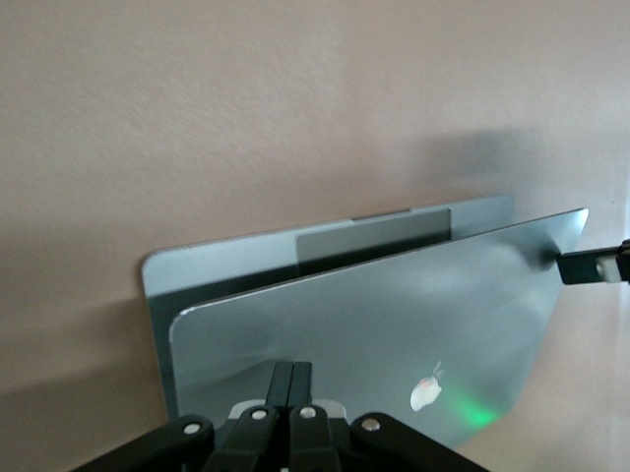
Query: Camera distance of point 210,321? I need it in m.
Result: 0.163
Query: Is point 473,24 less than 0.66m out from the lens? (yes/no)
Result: Yes.
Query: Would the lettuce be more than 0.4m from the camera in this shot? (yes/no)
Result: Not visible.
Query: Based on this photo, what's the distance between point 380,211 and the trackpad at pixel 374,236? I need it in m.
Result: 0.018
